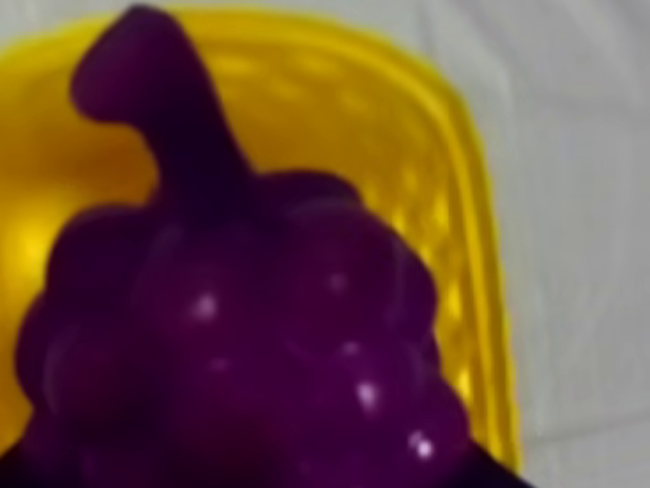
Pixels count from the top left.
camera range to pixel column 574, row 131 (cm) = 33.6
pixel column 451, row 69 or pixel column 417, row 236 farther away = pixel column 451, row 69
distance camera to pixel column 431, row 101 (cm) = 20.6
distance from camera to pixel column 385, row 145 (cm) = 23.3
measured depth of pixel column 11, row 220 (cm) = 23.2
Distance (pixel column 574, row 131, pixel column 11, row 220) (cm) = 26.9
